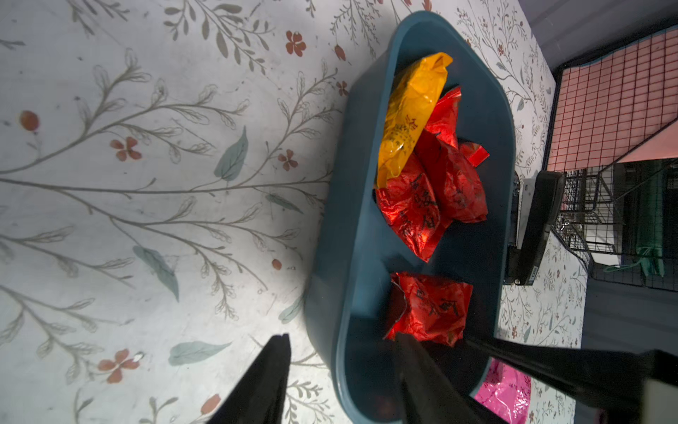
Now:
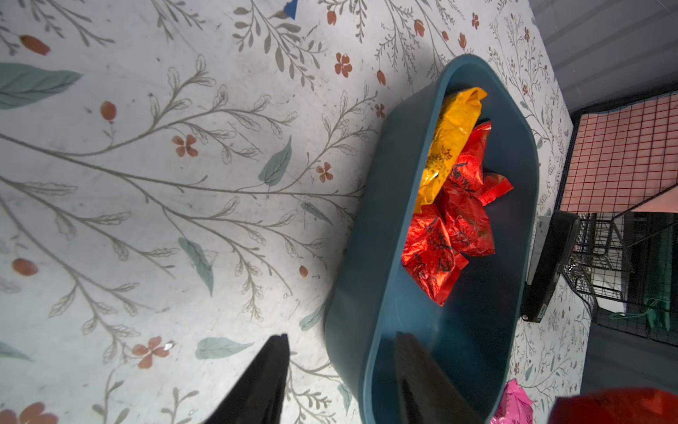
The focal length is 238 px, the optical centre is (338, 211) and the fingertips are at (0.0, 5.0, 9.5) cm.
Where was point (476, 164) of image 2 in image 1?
[450, 133]
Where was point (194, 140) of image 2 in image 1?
[135, 142]
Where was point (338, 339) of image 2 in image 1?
[317, 326]
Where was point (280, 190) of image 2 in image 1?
[240, 184]
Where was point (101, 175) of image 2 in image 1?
[33, 190]
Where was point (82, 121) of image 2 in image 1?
[2, 135]
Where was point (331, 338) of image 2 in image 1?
[312, 327]
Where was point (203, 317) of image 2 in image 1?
[172, 324]
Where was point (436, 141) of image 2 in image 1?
[401, 111]
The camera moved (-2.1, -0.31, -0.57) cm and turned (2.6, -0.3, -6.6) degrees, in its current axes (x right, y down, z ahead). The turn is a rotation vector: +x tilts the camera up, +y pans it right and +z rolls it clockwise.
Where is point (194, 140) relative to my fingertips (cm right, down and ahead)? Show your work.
In image 1: (135, 142)
Lens distortion: small
Corrected for the turn = (135, 142) rotated by (-2.6, 0.3, 6.6) degrees = (148, 132)
Disparity in x = 148 - 194 = -46 px
Pixels from centre = 148 - 338 = -190 px
Depth = (focal length · move right - pixels from centre · move ahead) / disparity = (238 · (-2.1) - (-190) · (-0.57)) / (-46) = (-499.8 - 108.3) / (-46) = -608.1 / (-46) = 13.2 cm
Right of the camera ≈ -8.0 cm
Down from the camera ≈ -3.7 cm
Offset = (right, down, depth) - fingertips = (-8.0, -3.7, 13.2) - (0.0, 5.0, 9.5) = (-8.0, -8.7, 3.7) cm
If I closed now, would that point be between the fingertips? no
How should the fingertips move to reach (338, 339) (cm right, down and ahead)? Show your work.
In image 1: (317, 326)
Lens distortion: small
Corrected for the turn = (317, 326) rotated by (-2.6, 0.3, 6.6) degrees = (304, 336)
Disparity in x = 304 - 338 = -34 px
Pixels from centre = 304 - 338 = -34 px
Depth = (focal length · move right - pixels from centre · move ahead) / disparity = (238 · (-2.1) - (-34) · (-0.57)) / (-34) = (-499.8 - 19.38) / (-34) = -519.18 / (-34) = 15.3 cm
Right of the camera ≈ 0.0 cm
Down from the camera ≈ 7.7 cm
Offset = (right, down, depth) - fingertips = (0.0, 7.7, 15.3) - (0.0, 5.0, 9.5) = (0.0, 2.7, 5.8) cm
If I closed now, would that point be between the fingertips? no
